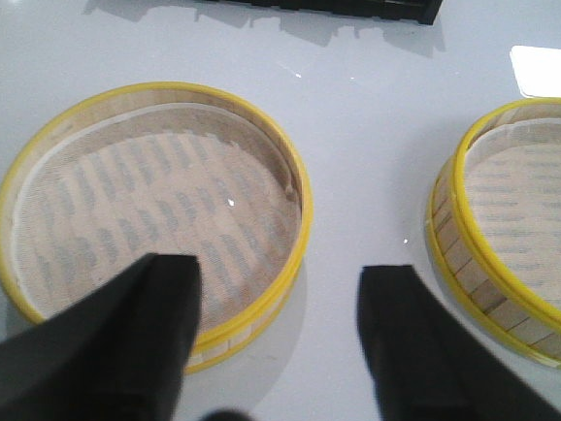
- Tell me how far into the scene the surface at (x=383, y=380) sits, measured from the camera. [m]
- 0.088 m.
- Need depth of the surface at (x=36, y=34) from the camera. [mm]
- 497 mm.
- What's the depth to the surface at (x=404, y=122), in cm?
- 47.6 cm.
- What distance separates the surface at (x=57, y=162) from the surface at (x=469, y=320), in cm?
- 34.8 cm.
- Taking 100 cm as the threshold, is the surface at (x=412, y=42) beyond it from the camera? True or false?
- False.
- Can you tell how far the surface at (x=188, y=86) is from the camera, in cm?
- 39.6 cm.
